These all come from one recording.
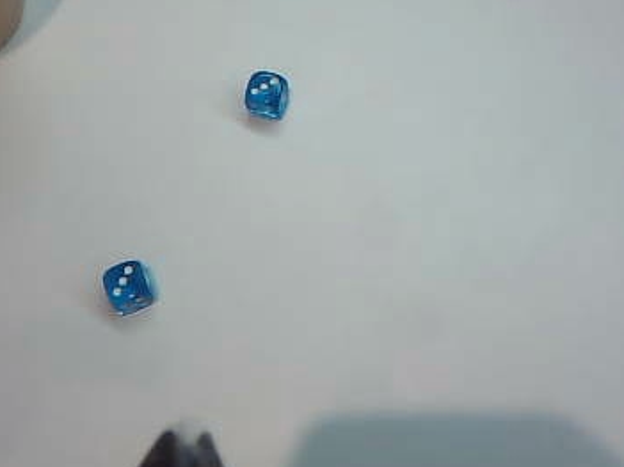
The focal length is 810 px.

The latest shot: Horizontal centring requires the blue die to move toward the right.
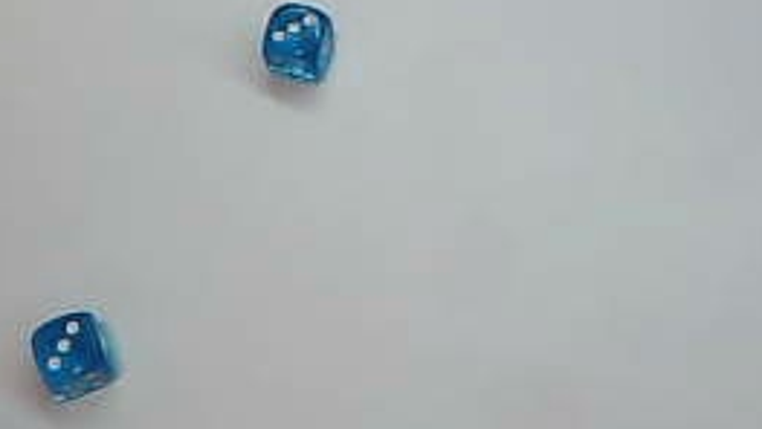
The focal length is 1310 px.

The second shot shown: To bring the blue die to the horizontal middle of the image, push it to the right.
